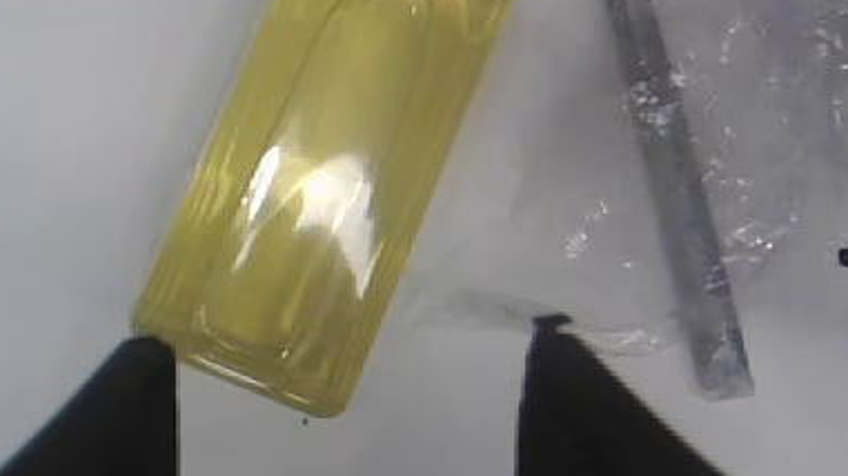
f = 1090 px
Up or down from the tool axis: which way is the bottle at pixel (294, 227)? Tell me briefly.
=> It's down in the gripper's frame.
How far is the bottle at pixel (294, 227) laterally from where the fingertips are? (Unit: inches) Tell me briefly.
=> Looks like 0.4 inches left.
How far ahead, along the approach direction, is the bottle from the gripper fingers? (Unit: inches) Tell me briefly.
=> 5.6 inches.
